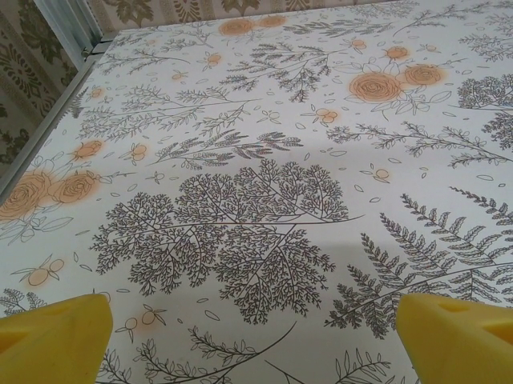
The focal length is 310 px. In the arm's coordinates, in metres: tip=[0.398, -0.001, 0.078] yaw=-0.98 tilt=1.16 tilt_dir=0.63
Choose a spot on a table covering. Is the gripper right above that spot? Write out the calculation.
Table covering: pixel (253, 179)
Spot straight below the gripper: (280, 356)
Error right in the picture ≈ -0.012 m
Error up in the picture ≈ 0.106 m
Picture right, in the arm's axes = (cos(yaw), sin(yaw)) = (cos(-0.98), sin(-0.98)) = (0.557, -0.830)
Picture up, in the arm's axes = (-sin(yaw), cos(yaw)) = (0.830, 0.557)
Move = error right × picture right + error up × picture up = -0.012 × (0.557, -0.830) + 0.106 × (0.830, 0.557) = (0.081, 0.069) m
Target = tip + move = (0.398, -0.001) + (0.081, 0.069) = (0.479, 0.068) m
Distance to move = √(0.081² + 0.069²) = 0.106 m
Lined up (within 0.02 m)? 0.106 ≥ 0.02, so no
